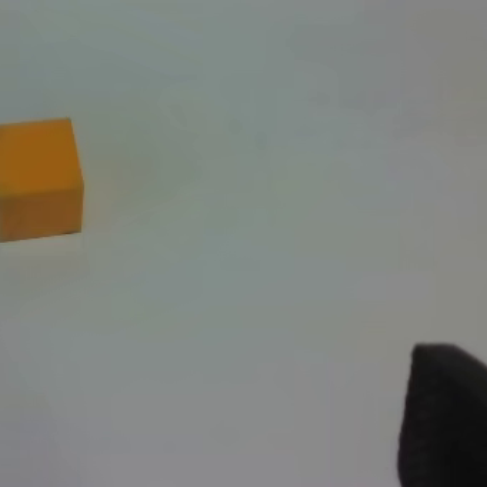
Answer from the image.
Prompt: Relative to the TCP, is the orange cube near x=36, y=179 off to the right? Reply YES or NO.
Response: NO.

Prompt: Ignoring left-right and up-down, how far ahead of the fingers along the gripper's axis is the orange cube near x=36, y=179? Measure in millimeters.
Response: Around 241 millimeters.

